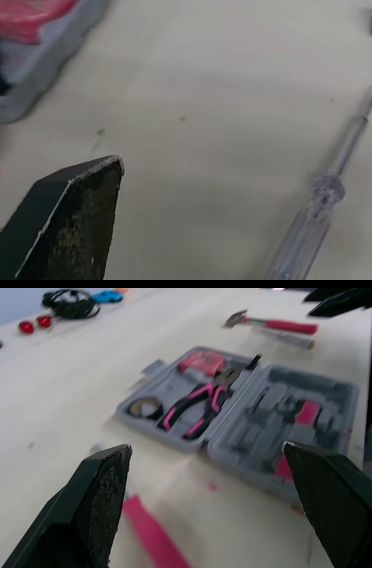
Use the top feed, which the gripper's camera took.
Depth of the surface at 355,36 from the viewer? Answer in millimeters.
220 mm

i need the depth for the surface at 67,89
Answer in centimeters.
21.1 cm

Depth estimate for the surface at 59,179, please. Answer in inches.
3.0 in

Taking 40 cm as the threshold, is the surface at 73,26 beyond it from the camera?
No

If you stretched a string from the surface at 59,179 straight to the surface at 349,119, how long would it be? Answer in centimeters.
14.9 cm

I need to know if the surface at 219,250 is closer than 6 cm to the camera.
No

